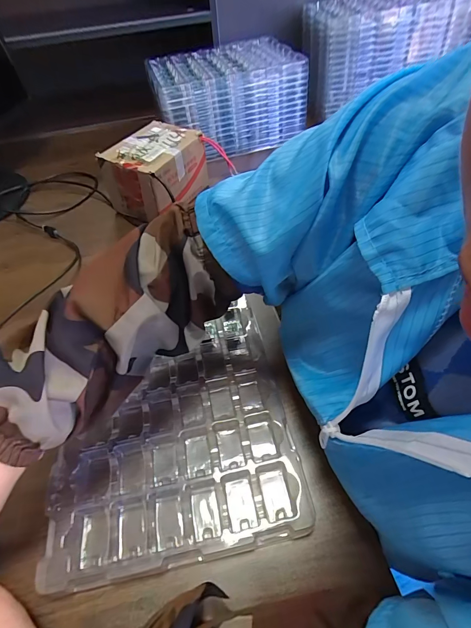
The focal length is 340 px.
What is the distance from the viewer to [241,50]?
650mm

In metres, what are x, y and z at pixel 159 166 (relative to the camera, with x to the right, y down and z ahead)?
(-0.108, -0.210, 0.478)

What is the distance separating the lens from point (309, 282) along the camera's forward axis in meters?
0.257

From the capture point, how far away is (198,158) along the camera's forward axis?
0.550 metres

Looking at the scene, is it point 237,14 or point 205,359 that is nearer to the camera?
point 205,359

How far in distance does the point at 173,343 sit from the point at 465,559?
0.722 ft

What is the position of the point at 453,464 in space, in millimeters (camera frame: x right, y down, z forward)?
(96, 66, 148)

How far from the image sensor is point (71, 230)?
526 millimetres

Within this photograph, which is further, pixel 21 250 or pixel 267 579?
pixel 21 250

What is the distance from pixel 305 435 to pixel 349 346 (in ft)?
0.365

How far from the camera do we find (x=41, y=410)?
214mm

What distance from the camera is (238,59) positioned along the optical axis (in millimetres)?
628

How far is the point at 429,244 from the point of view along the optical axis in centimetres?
17.1

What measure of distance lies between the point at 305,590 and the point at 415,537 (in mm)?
100

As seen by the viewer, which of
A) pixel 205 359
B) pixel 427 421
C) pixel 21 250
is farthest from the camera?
pixel 21 250

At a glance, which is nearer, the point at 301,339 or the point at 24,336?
the point at 24,336

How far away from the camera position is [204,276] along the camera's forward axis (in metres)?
0.263

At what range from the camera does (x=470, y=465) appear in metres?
0.143

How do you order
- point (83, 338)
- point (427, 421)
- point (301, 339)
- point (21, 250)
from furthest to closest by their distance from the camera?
point (21, 250) → point (301, 339) → point (83, 338) → point (427, 421)

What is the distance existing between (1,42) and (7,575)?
0.834 meters

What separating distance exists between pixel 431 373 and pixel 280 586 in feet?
0.619

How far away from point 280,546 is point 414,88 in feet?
1.058

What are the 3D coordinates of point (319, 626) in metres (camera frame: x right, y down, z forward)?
(0.052, 0.194, 0.208)
